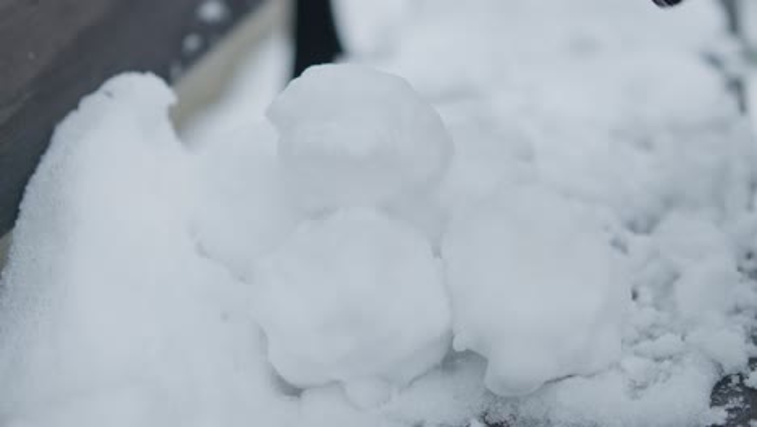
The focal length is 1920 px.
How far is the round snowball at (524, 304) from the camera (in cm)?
71.9
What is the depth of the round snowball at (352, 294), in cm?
71.3
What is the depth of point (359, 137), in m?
0.74
